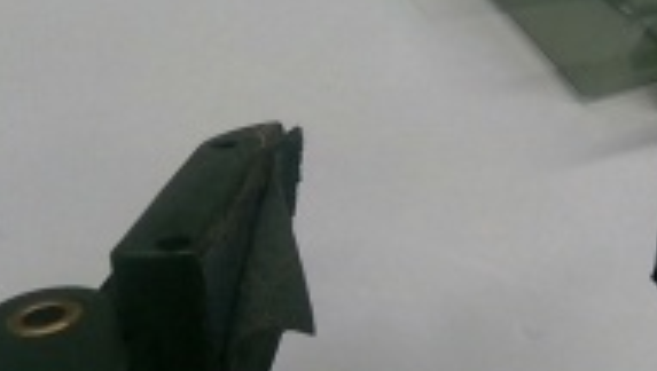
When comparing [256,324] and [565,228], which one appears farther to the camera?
[565,228]

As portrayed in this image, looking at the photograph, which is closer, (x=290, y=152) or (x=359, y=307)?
(x=290, y=152)

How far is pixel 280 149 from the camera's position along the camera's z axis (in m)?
0.105

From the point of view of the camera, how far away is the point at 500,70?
8.68 inches

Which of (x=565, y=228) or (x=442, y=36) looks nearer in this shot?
(x=565, y=228)

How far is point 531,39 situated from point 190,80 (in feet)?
0.342

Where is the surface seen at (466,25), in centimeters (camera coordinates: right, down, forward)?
(4.3, -5.0, 23.3)

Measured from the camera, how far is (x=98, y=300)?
7.9 centimetres

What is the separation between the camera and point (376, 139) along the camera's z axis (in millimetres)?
196

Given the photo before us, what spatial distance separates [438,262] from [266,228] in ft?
0.264

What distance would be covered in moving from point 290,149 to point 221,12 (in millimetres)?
125

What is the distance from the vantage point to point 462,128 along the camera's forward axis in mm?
202

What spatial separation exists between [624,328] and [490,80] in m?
0.086

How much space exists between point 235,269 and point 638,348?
11.1cm

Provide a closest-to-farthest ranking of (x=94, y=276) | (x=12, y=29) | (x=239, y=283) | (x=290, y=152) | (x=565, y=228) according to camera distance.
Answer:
(x=239, y=283)
(x=290, y=152)
(x=94, y=276)
(x=565, y=228)
(x=12, y=29)

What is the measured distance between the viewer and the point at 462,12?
23.8 cm

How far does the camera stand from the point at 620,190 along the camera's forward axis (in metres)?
0.192

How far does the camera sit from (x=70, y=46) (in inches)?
8.12

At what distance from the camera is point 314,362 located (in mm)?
151

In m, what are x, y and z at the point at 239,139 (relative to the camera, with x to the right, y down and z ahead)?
(-0.012, -0.006, 0.106)

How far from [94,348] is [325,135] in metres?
0.127

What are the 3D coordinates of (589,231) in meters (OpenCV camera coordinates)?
(0.066, 0.012, 0.181)

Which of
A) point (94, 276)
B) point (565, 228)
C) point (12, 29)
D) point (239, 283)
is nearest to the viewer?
point (239, 283)
